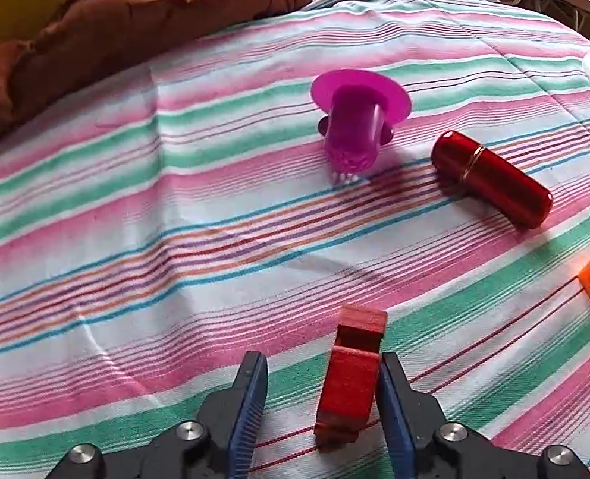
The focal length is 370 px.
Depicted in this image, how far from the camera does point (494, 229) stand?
6.78 inches

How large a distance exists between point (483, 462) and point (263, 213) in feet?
0.479

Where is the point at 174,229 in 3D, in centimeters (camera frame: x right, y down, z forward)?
(-5.8, -0.5, 17.1)

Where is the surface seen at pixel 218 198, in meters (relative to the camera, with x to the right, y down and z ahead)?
(-0.040, -0.021, 0.186)

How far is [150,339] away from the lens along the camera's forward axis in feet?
0.465

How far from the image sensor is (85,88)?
266mm

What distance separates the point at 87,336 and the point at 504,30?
1.667 ft

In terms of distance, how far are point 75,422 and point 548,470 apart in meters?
0.163

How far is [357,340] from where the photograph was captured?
11.1 centimetres

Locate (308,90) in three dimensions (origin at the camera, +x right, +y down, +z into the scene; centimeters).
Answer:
(0.8, -10.5, 24.2)

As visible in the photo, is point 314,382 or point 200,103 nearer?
point 314,382

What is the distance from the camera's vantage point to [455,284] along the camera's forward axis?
0.154m

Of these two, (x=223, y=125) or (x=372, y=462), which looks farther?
(x=223, y=125)

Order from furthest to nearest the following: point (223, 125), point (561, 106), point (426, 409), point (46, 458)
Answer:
point (561, 106) → point (223, 125) → point (46, 458) → point (426, 409)

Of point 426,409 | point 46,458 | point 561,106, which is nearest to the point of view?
point 426,409

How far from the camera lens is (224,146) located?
8.24 inches

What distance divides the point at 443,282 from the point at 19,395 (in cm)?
20.5

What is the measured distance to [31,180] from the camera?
0.202 meters

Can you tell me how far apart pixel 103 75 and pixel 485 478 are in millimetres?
357

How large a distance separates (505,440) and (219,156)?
0.662 ft

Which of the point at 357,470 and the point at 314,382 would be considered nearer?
the point at 357,470

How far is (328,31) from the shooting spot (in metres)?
0.298

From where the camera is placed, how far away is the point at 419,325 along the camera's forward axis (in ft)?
0.468
